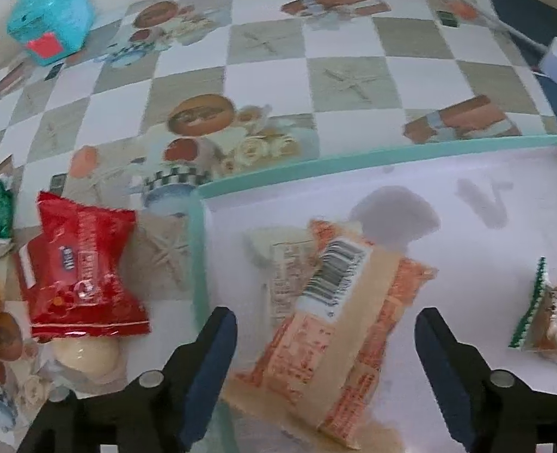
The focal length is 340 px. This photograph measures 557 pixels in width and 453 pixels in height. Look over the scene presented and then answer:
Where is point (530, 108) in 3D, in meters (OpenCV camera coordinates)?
(0.215, -0.106, 0.217)

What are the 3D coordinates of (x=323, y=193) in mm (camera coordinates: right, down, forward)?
(27, -20, 203)

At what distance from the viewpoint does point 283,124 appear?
0.229m

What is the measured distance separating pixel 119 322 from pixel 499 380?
18.4 cm

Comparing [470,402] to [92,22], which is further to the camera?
[92,22]

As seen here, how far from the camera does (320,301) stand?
0.126 meters

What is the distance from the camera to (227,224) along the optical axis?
202 millimetres

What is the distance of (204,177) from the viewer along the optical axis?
22.0 cm

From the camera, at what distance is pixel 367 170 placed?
195 millimetres

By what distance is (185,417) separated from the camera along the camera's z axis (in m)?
0.069

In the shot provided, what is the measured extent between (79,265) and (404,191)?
7.71 inches

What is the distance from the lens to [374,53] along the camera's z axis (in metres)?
0.247

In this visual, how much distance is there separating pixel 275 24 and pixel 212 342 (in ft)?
0.922

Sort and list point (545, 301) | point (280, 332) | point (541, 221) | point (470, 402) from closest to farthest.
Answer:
1. point (470, 402)
2. point (280, 332)
3. point (545, 301)
4. point (541, 221)

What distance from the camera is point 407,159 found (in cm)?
19.0

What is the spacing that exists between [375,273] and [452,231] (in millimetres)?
89

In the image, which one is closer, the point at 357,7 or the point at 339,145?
the point at 339,145

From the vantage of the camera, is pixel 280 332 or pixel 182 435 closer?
pixel 182 435

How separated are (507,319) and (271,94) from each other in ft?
0.745

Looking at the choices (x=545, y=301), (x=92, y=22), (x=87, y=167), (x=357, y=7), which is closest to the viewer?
(x=545, y=301)

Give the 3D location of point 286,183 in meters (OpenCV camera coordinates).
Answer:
(0.004, -0.025, 0.194)

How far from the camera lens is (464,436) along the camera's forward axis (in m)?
0.060

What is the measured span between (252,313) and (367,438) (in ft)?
0.303
